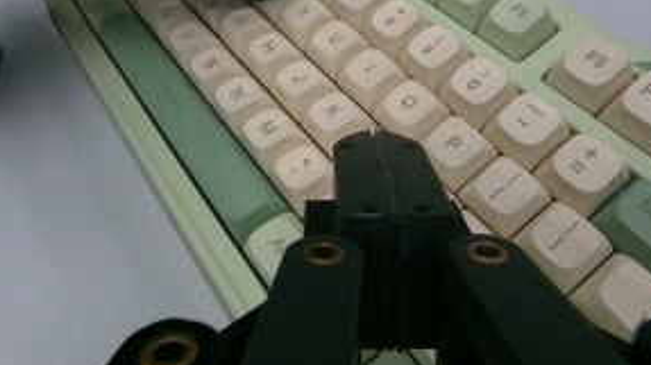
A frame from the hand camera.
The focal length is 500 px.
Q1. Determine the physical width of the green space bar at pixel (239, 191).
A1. 17 millimeters

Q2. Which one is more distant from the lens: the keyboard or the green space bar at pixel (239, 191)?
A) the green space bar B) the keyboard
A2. A

